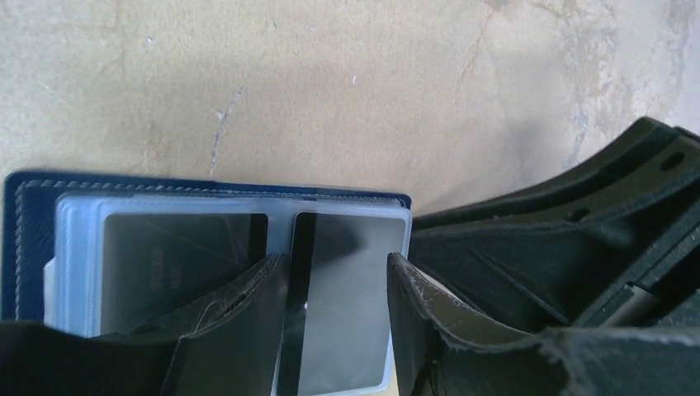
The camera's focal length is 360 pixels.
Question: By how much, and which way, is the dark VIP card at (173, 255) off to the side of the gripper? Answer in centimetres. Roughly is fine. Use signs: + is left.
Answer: 5

